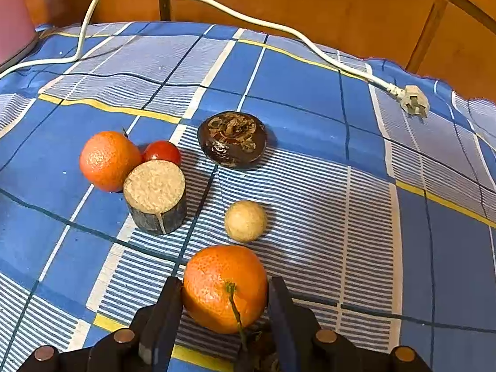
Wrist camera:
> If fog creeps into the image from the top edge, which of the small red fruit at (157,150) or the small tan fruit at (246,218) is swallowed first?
The small red fruit.
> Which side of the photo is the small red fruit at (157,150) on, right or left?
Left.
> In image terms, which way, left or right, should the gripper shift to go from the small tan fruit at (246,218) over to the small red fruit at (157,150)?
Left.
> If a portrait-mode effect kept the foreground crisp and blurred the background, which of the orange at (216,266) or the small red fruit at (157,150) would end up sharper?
The orange.
